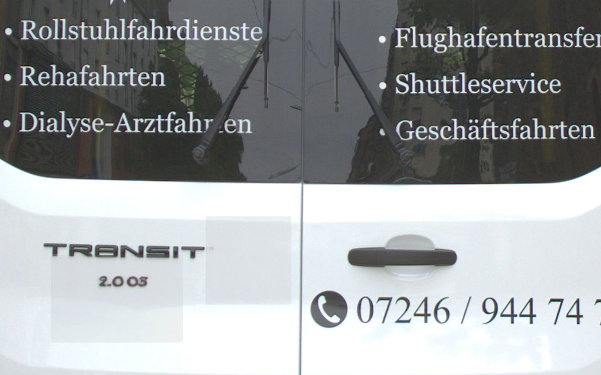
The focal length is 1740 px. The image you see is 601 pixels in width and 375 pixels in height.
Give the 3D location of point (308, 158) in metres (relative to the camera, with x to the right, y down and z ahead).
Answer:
(0.02, -0.06, 3.83)

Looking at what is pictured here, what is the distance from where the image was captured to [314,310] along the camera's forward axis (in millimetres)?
3753

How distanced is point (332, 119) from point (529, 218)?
0.48m

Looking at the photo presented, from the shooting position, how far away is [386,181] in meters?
3.75

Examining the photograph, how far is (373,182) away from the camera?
3.78m

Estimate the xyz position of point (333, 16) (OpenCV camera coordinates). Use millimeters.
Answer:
(72, -369, 3776)

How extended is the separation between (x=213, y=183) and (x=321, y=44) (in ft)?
1.26

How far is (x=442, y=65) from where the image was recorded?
3.76 metres

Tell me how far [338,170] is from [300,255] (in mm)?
206

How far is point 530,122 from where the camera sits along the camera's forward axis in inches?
150

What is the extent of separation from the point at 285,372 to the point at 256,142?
0.49 m

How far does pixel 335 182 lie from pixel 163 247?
0.41 metres

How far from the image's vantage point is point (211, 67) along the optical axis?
3796 mm

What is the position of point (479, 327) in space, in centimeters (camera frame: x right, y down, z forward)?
(38, 30, 372)

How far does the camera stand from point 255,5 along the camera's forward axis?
12.5 ft

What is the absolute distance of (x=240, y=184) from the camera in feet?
12.6

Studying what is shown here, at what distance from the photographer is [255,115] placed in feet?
12.5

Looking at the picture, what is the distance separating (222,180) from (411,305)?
493 mm
